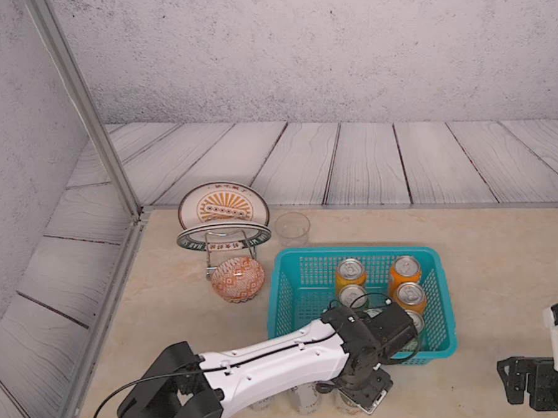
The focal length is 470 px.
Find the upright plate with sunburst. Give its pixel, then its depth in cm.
(213, 201), 103.1 cm
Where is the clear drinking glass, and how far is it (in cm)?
(293, 227), 113.5 cm
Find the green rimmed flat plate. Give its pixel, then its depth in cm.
(218, 236), 100.7 cm
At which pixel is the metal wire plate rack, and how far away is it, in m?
(206, 242), 1.027 m
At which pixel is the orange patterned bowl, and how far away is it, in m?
(238, 280), 1.077 m
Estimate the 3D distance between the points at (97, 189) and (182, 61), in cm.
37.5
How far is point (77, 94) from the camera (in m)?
0.990
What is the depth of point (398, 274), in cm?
96.0
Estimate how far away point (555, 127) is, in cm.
109.2
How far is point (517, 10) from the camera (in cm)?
89.2
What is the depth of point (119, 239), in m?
1.220
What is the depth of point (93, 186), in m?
1.089
